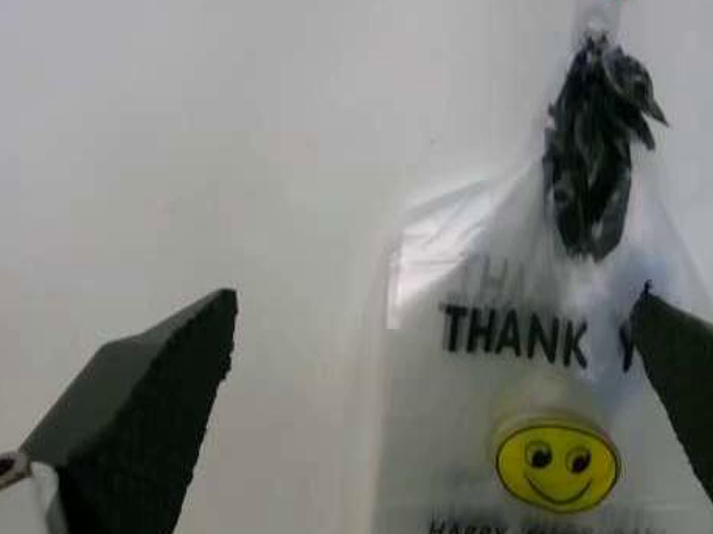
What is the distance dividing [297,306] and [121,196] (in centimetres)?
15.5

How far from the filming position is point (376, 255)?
1.404ft

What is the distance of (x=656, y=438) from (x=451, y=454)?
18.2 cm

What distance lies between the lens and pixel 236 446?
43.9 centimetres

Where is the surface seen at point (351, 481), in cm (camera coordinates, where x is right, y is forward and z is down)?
(-0.3, 44.1, 14.3)

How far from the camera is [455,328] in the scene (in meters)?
0.401

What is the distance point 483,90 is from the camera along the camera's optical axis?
422 mm

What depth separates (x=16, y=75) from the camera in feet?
1.371

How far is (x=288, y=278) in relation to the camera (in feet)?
1.399

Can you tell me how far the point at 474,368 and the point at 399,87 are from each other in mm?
183

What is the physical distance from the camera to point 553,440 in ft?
1.349

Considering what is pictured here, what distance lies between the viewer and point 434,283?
39.9 centimetres

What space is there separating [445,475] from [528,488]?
0.074 m

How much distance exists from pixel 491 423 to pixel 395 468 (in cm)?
8.5

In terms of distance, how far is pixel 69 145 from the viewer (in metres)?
0.421

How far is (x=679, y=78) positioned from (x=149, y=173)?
0.453m

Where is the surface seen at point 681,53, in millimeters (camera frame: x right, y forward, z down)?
(284, 429, -140)

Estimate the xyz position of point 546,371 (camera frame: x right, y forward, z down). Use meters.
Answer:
(0.159, 0.408, 0.066)
